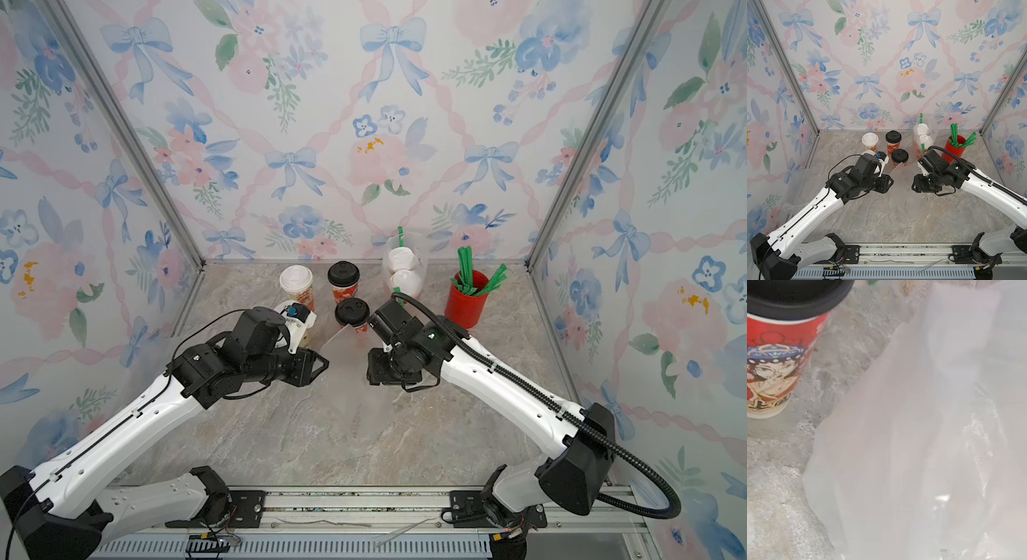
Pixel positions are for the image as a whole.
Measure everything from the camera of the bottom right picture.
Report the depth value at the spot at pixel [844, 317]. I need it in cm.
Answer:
39.1
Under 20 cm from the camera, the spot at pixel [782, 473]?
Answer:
nope
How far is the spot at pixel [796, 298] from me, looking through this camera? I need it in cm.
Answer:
18.1
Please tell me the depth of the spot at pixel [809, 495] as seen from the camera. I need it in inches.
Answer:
12.4
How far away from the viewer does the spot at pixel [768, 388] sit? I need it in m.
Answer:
0.264
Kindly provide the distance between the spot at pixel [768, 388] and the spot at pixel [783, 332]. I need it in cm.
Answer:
7.4
